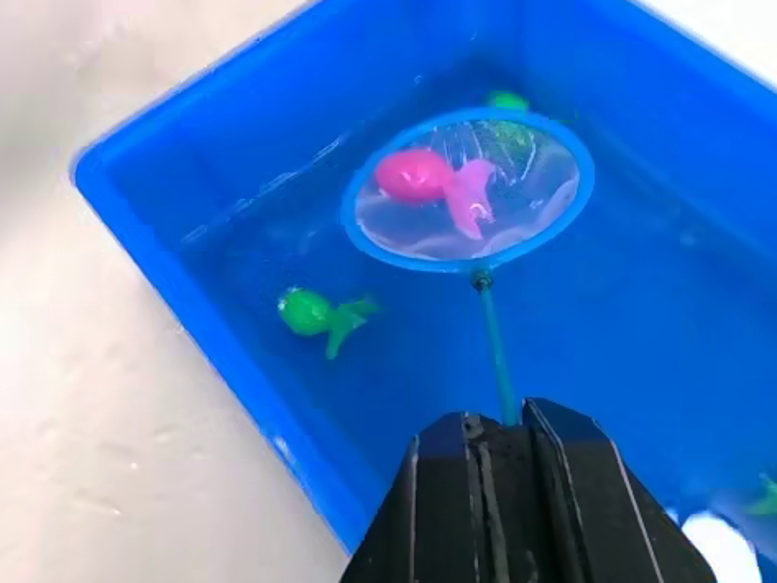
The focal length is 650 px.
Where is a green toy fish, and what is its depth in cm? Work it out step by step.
Pixel: (308, 312)
Edge pixels: (303, 289), (351, 332)
Size in pixels = sqrt((351 - 303)^2 + (332 - 289)^2) = 64 px
Actual size: about 2.6 cm
Depth = focal length * actual size / size in pixels = 650 * 2.6 / 64 = 26.4 cm
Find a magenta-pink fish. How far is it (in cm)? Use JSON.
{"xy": [416, 176], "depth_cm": 20.5}
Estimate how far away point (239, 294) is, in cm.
27.0
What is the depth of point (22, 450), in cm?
27.5
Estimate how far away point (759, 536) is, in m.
0.199
